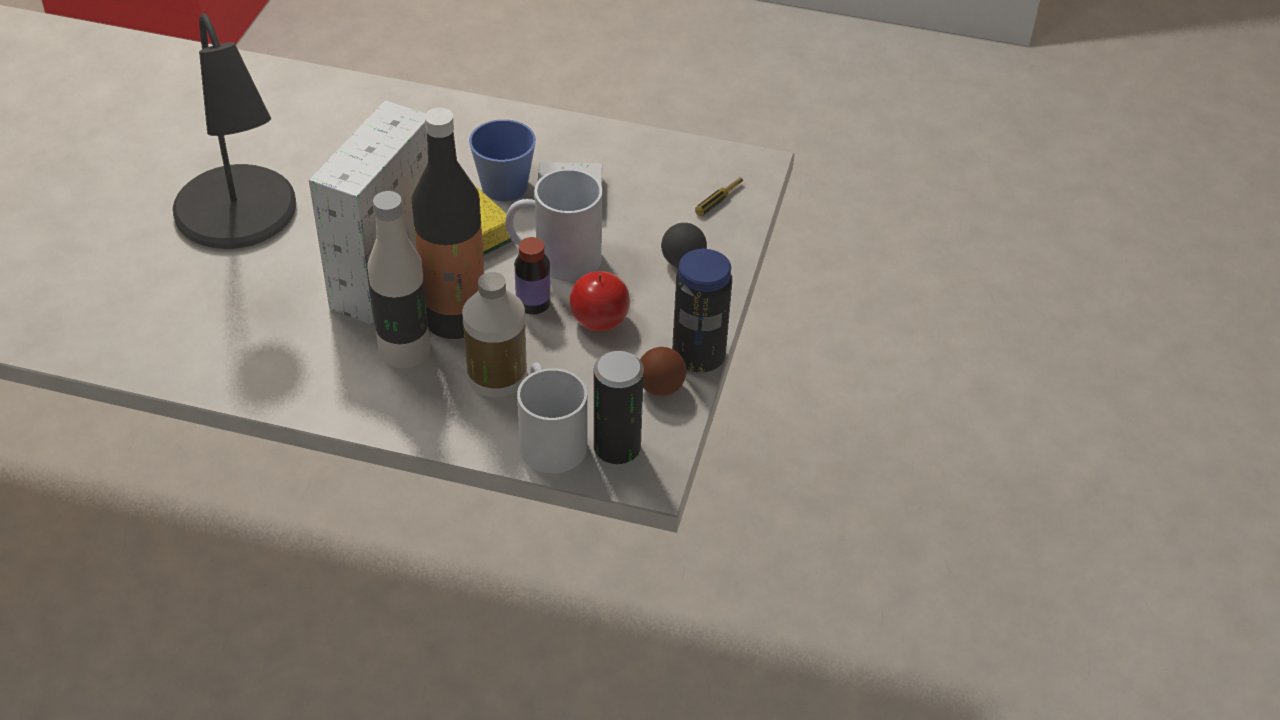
the jar at <702, 309> camera distance: 6.0 feet
Euclidean the mug at <552, 435>–the jar at <702, 309>: 0.7 feet
distance from camera to the mug at <552, 435>: 5.7 feet
camera depth of the point at <576, 410>: 5.7 feet
lens-to-bottle at <532, 276> distance: 6.3 feet
the point at <692, 34> vs the point at <300, 183> depth delta: 5.0 feet
3D distance between the bottle at <532, 276> and the point at <519, 320>: 0.4 feet
depth to the point at <725, 196>: 6.9 feet
